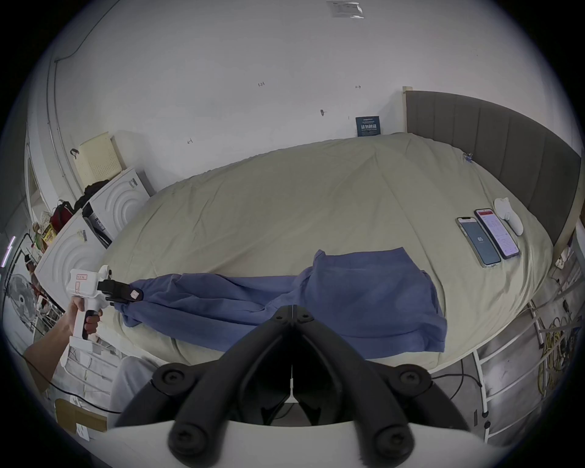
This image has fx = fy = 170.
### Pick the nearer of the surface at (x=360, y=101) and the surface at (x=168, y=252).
I'd say the surface at (x=168, y=252).

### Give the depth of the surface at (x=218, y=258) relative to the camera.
Close to 37.3 cm.

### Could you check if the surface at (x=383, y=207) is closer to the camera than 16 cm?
Nope

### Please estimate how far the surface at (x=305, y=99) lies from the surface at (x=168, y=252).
Best guess: 112.8 cm.

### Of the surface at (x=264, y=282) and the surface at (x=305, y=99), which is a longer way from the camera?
The surface at (x=305, y=99) lies farther out.

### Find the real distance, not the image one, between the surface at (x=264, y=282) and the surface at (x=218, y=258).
I get 16.1 cm.

